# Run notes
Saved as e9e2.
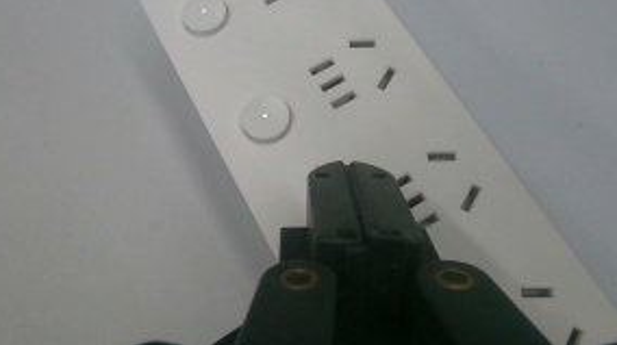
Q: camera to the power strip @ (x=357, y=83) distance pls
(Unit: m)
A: The camera sees the power strip @ (x=357, y=83) at a depth of 0.135 metres.
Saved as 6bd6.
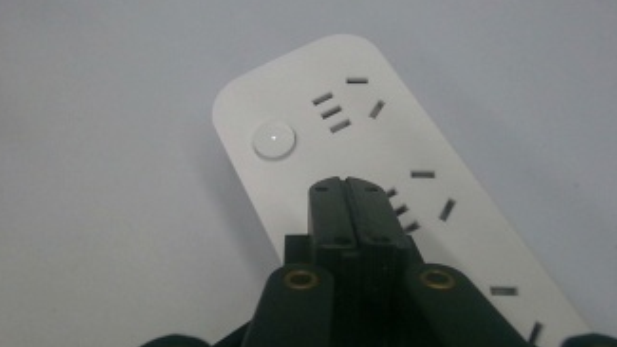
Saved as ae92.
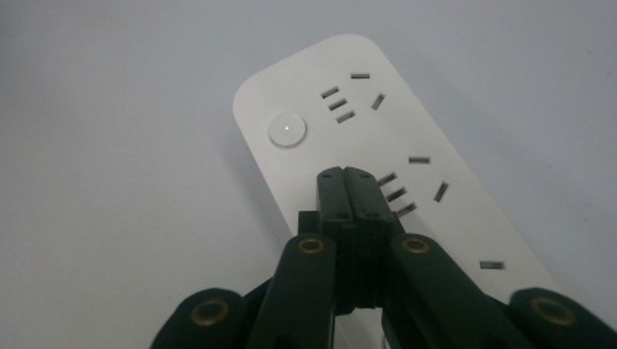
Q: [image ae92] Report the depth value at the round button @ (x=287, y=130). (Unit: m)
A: The distance from the camera to the round button @ (x=287, y=130) comes out to 0.119 metres.
